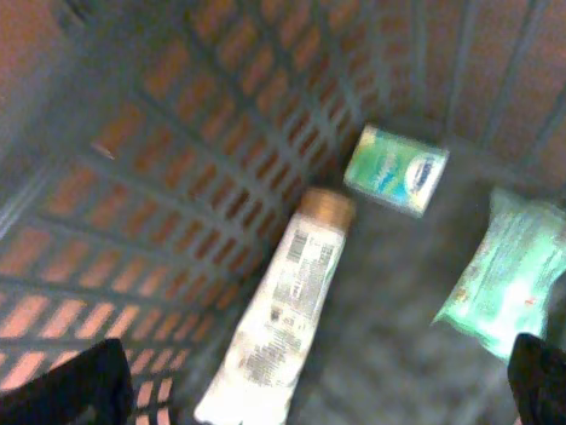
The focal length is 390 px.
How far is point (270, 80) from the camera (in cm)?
24.5
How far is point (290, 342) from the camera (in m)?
0.311
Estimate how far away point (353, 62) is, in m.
0.294
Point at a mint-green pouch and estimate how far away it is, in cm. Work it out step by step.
Pixel: (539, 240)
Opposite edges: (488, 349), (553, 206)
Size in the image = sqrt((553 - 488)**2 + (349 - 206)**2) = 157 px
Physical size ~ 12.1 cm
Depth = focal length * physical size / size in the image = 390 * 12.1 / 157 = 30.1 cm
